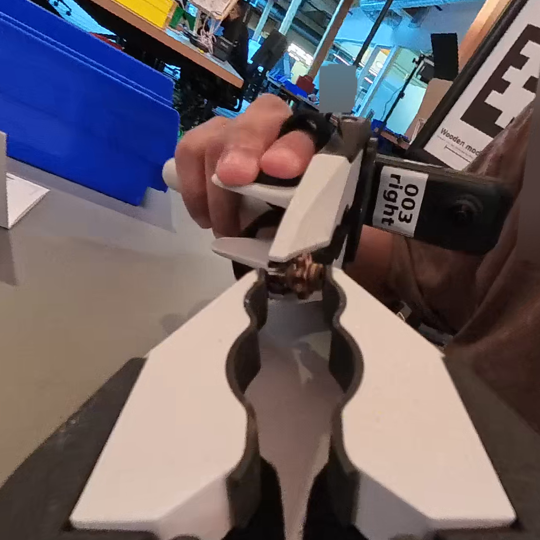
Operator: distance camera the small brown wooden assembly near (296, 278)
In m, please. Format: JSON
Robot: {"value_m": 0.143}
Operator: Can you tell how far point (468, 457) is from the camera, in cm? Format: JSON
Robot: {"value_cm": 6.7}
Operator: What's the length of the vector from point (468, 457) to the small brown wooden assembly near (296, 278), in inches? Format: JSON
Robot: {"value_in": 3.3}
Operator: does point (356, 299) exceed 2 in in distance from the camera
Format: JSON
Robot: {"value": true}
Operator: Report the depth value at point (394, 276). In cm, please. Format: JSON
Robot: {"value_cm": 45.7}
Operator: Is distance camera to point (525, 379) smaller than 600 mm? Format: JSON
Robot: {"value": true}
